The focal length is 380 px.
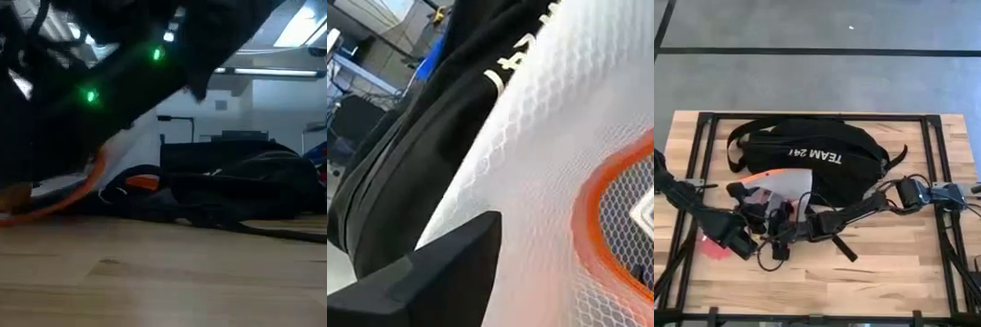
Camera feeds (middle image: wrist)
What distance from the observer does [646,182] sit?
0.220 metres

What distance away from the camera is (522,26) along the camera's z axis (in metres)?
0.262

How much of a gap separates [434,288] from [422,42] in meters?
3.707

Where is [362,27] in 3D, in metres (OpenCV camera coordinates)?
(-1.096, -1.194, 3.555)

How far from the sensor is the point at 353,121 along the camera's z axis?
9.404 ft

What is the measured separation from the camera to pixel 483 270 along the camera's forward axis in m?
0.098

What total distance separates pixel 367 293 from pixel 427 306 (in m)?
0.013

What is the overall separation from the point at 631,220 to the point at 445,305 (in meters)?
0.164

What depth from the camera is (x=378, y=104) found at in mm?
3136

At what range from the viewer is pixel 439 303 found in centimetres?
8.0

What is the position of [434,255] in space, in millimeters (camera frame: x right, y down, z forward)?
(-11, 19, 81)

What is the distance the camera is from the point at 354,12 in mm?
3584

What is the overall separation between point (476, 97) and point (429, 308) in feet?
0.639

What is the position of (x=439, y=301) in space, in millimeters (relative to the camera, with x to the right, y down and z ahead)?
(-10, 28, 80)

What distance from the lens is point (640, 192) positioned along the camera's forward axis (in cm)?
22.0

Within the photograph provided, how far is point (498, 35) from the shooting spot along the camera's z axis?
10.37 inches
